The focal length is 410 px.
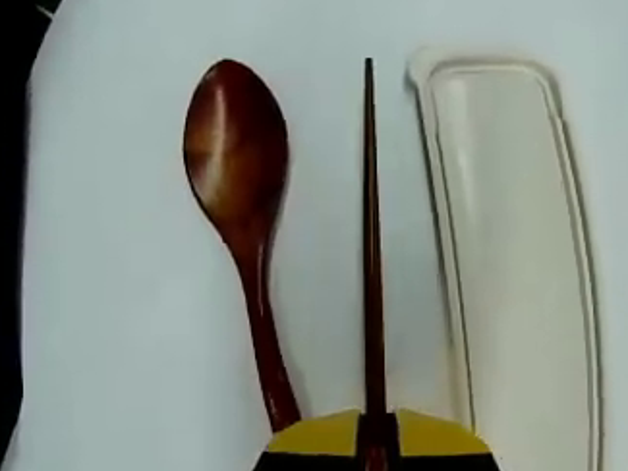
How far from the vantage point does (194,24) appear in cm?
16.6

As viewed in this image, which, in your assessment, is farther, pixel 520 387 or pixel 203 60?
pixel 203 60

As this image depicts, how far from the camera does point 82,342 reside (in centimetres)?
15.3

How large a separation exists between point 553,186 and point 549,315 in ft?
0.155

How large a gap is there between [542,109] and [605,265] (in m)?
0.065

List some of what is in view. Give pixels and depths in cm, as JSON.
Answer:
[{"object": "held chopstick", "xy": [370, 265], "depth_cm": 13.7}, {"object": "wooden spoon", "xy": [242, 195], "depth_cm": 13.9}]

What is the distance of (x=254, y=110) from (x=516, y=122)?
0.096 m

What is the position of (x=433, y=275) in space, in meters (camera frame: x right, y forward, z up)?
(0.040, 0.133, -0.013)

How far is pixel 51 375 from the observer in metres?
0.154

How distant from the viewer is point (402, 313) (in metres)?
0.133

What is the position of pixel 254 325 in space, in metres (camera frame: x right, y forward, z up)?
(-0.021, 0.136, -0.030)

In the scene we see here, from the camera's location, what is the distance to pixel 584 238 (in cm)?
12.5

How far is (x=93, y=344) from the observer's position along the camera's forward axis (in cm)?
15.2

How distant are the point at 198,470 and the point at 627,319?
17.5 centimetres

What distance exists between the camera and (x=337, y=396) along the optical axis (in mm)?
133

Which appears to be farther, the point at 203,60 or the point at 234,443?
the point at 203,60

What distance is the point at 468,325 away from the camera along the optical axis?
0.422 ft
